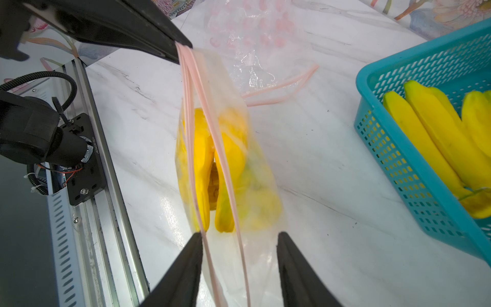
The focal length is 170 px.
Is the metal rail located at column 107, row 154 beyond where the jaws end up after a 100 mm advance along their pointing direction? Yes
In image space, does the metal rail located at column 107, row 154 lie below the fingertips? No
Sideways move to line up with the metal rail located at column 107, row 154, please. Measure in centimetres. Left: 28.8 cm
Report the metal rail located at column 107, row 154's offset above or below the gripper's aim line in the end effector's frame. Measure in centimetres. Down: 9.2 cm
